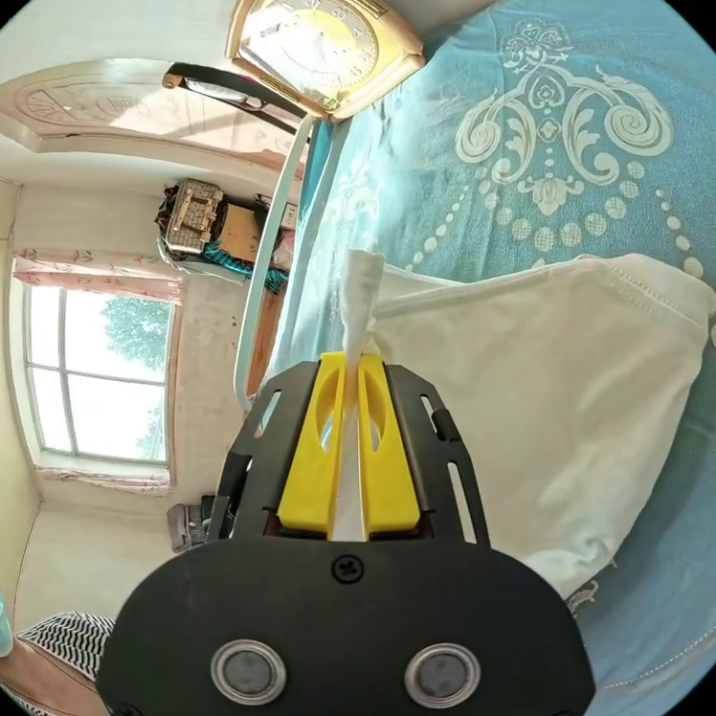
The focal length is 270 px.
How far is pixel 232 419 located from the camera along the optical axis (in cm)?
284.4

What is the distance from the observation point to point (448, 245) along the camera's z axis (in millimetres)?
238

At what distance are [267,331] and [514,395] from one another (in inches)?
102.38

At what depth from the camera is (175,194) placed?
4.353 ft

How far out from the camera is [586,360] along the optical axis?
0.128 metres

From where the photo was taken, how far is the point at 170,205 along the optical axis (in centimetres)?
133.4

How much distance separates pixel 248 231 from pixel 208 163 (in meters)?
0.611

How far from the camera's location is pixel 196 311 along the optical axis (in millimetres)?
2251

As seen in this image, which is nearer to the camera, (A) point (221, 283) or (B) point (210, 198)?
(B) point (210, 198)

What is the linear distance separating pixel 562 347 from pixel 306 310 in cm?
44.1

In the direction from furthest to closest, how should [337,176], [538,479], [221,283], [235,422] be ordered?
1. [235,422]
2. [221,283]
3. [337,176]
4. [538,479]

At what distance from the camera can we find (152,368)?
2330mm

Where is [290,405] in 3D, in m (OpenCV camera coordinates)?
(-0.023, 0.016, 0.088)

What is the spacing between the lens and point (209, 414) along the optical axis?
268.3 cm

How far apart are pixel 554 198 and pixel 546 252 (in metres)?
0.046

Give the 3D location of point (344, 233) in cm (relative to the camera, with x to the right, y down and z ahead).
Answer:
(-2.2, -20.8, 41.8)

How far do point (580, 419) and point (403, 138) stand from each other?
403mm

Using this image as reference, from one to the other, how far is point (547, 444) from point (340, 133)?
69.4 cm

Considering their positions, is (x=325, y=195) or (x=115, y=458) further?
(x=115, y=458)

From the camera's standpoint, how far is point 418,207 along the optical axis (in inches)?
10.87

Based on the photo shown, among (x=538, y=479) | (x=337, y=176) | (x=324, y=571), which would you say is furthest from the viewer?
(x=337, y=176)

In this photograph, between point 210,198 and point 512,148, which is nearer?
point 512,148

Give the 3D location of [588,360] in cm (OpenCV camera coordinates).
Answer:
(14.1, 0.1, 12.8)
